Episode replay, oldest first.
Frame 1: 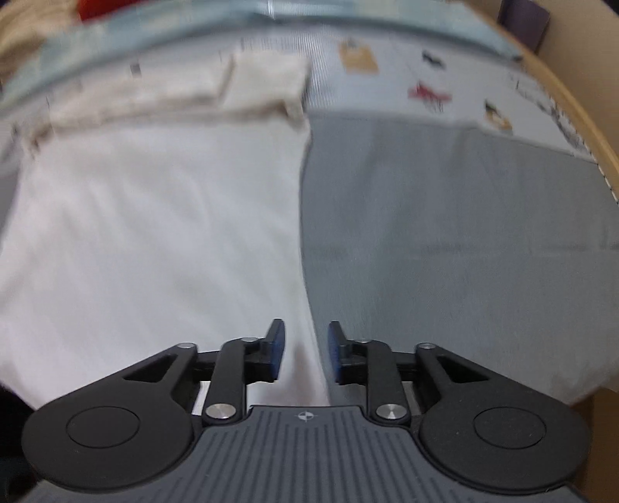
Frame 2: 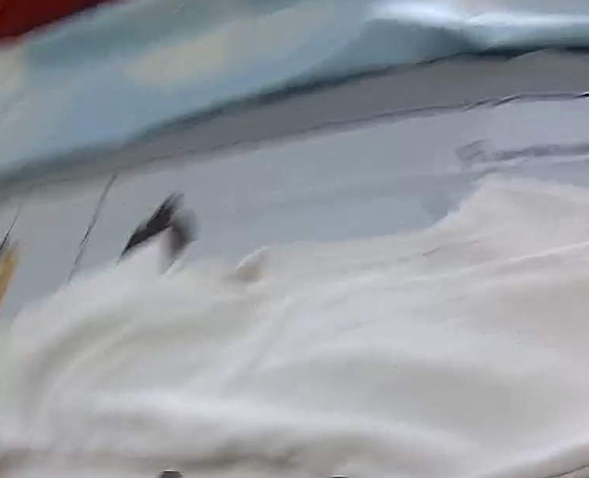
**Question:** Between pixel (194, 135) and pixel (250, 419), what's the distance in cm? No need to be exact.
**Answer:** That's roughly 32 centimeters.

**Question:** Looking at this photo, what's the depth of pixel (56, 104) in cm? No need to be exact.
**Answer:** Close to 63 centimeters.

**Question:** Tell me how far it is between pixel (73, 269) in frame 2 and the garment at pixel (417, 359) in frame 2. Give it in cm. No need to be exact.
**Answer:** Somewhere around 28 centimeters.

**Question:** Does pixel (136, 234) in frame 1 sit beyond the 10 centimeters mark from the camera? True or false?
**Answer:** True.

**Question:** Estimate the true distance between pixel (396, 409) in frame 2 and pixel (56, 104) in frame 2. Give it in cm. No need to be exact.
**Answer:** It comes to 54 centimeters.

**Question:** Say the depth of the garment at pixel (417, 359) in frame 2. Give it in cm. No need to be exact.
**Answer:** Looks like 30 centimeters.

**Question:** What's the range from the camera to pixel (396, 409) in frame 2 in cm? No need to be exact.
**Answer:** Somewhere near 29 centimeters.

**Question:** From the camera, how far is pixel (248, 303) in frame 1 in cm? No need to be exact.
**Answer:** Depth: 23 centimeters.

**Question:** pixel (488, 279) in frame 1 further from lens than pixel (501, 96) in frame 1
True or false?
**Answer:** False.

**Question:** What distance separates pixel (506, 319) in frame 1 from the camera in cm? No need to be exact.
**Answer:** Roughly 23 centimeters from the viewpoint.

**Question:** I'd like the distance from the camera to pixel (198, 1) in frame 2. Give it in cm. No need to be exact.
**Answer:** That's 66 centimeters.

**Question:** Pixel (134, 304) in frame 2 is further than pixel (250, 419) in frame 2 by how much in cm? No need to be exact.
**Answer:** by 8 centimeters

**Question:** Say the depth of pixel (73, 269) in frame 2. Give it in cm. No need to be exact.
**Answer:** Depth: 44 centimeters.

